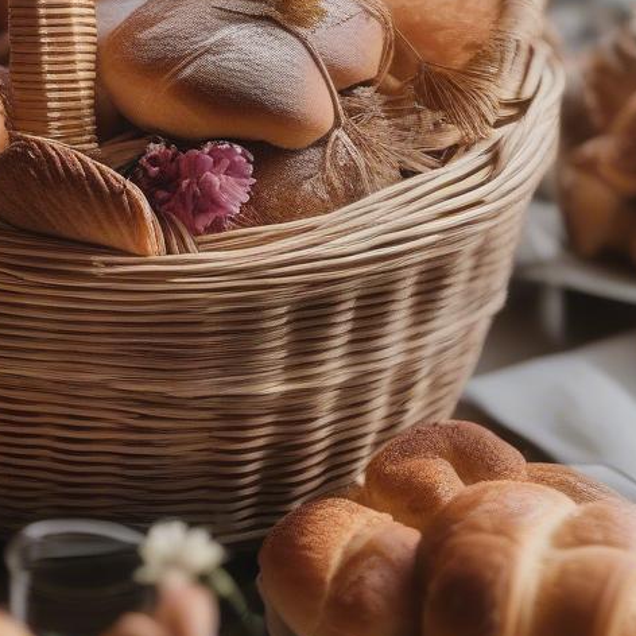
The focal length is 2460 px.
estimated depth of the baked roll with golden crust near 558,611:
91.3 cm.
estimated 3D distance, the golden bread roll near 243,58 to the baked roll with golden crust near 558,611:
28.7 cm.
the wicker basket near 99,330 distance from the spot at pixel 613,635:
24.9 cm.
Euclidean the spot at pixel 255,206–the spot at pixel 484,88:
13.7 cm.
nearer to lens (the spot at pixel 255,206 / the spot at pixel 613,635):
The spot at pixel 613,635.
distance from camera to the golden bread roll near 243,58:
106.4 cm.
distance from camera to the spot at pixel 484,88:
113.1 cm.
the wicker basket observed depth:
102.6 cm.
